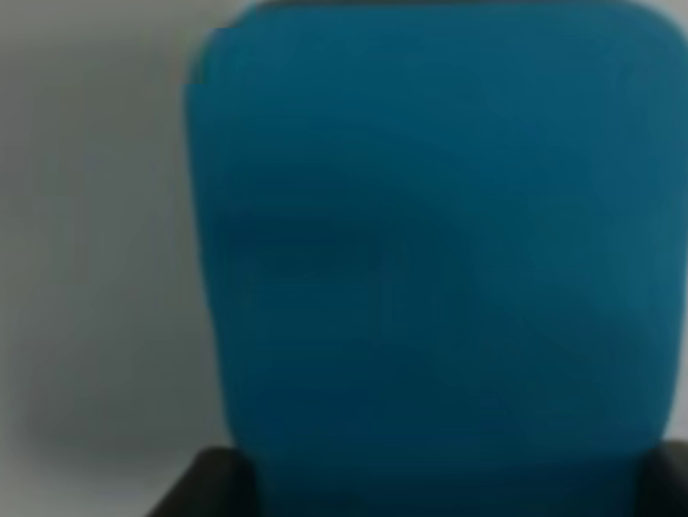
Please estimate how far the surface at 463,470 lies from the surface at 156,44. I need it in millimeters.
81
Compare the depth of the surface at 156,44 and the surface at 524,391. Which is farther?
surface at 156,44
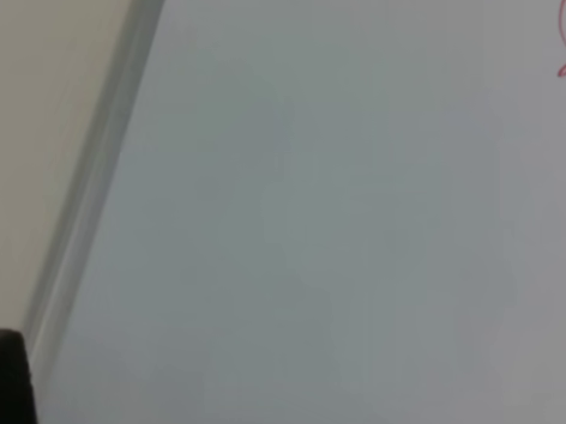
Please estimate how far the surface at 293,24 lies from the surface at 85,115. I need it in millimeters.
146
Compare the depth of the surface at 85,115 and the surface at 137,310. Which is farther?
surface at 85,115
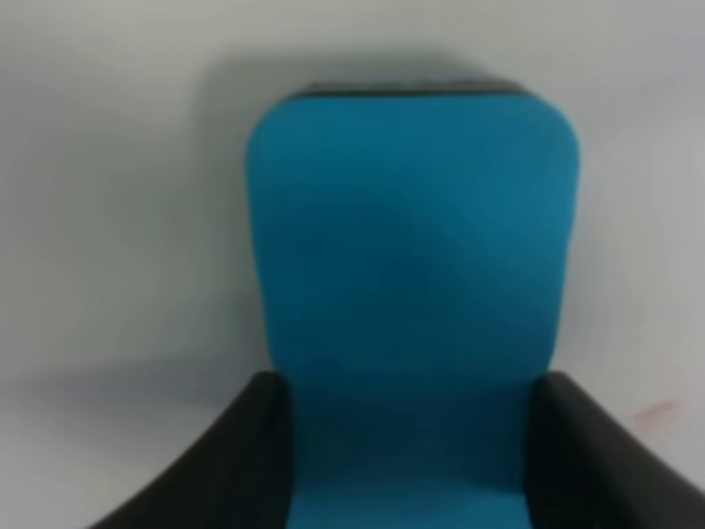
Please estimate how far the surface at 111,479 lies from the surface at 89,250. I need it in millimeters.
50
